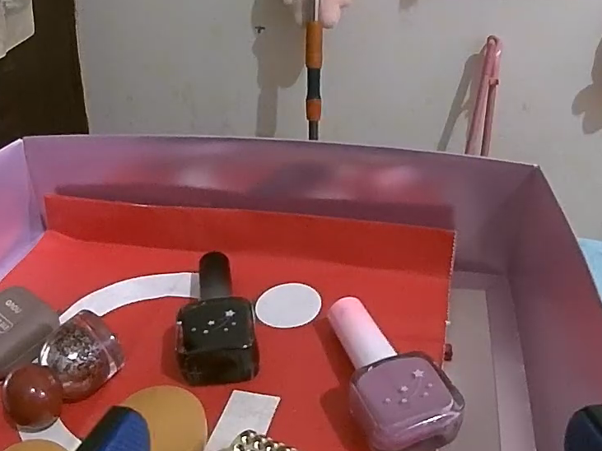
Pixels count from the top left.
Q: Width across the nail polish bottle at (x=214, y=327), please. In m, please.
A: 0.033 m
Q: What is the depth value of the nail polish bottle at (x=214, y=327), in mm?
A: 202 mm
